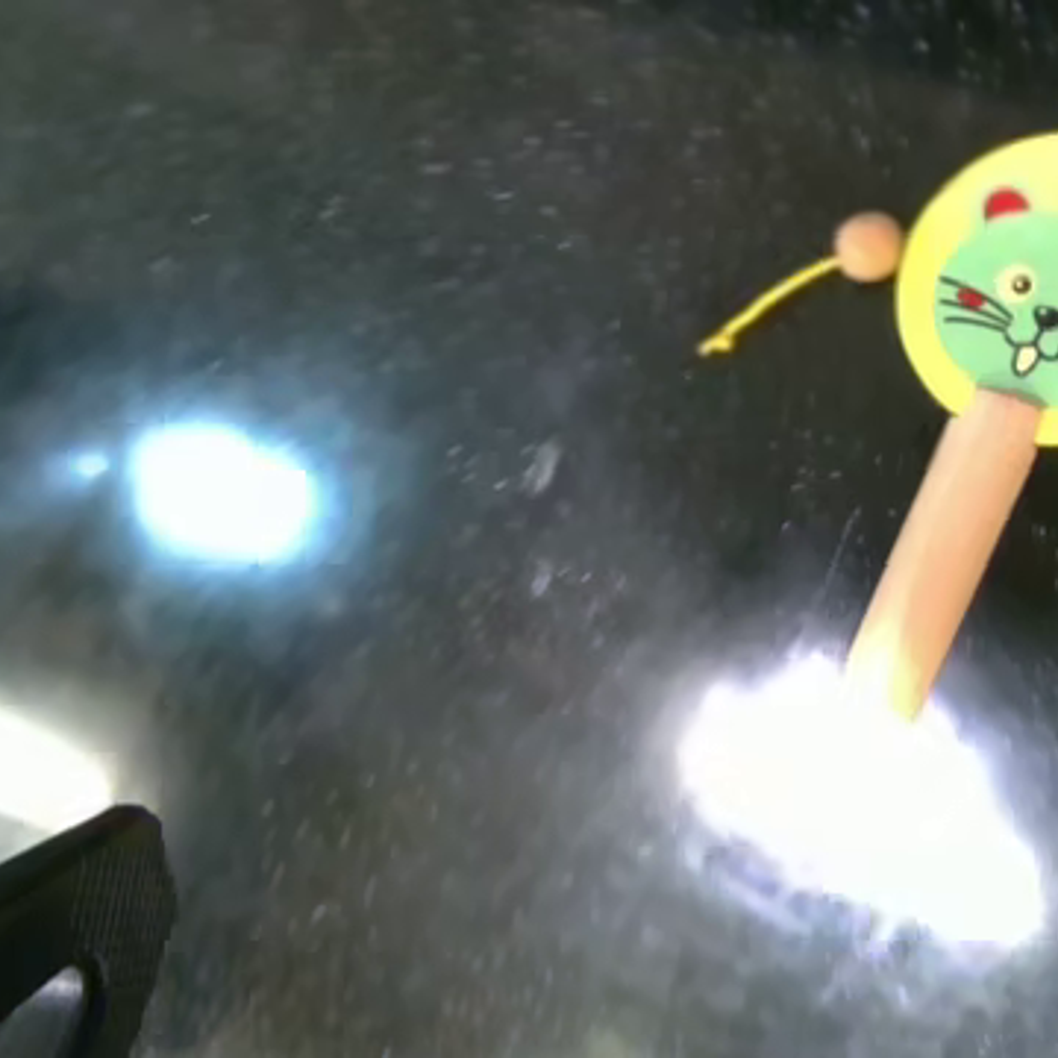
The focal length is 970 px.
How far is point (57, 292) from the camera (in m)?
0.244
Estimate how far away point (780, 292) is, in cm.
17.5
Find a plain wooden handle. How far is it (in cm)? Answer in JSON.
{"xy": [959, 512], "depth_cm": 15.8}
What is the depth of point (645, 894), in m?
0.200
